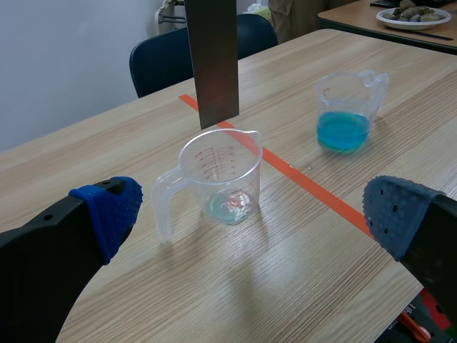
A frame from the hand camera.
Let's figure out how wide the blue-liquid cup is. 3.1 inches.
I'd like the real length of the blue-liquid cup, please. 4.6 inches.
